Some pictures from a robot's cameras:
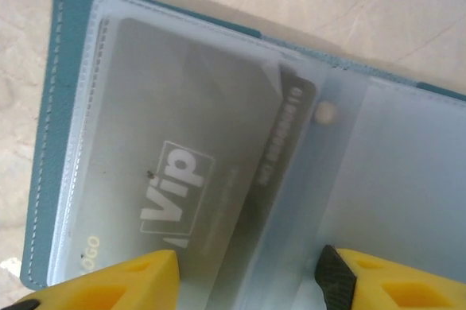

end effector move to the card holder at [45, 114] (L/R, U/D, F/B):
6cm left; 4cm up; 2cm forward
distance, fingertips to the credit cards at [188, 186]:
3cm
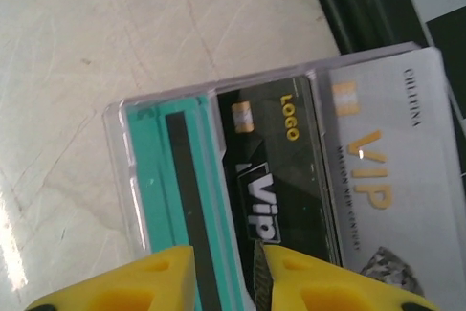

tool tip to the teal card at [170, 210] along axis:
4cm
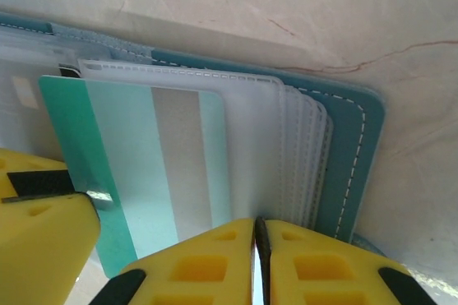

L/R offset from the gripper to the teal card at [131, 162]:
4cm left
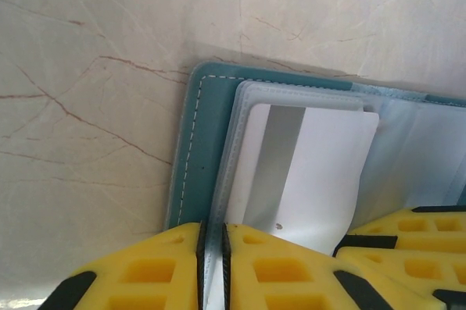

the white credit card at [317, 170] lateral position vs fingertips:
3cm right
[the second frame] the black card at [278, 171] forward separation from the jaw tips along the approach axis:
4cm
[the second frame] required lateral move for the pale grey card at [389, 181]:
right
